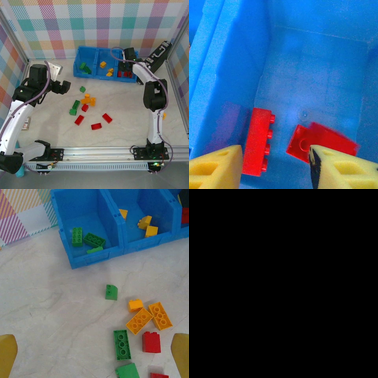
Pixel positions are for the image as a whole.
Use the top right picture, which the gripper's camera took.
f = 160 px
**Question:** how far left-right is the red brick at 259,141 relative to the hand
**Answer:** It comes to 1.5 cm to the left.

**Question:** I need the approach-axis distance from the fingertips to the red brick at 259,141.
**Answer:** Approximately 4.9 cm.

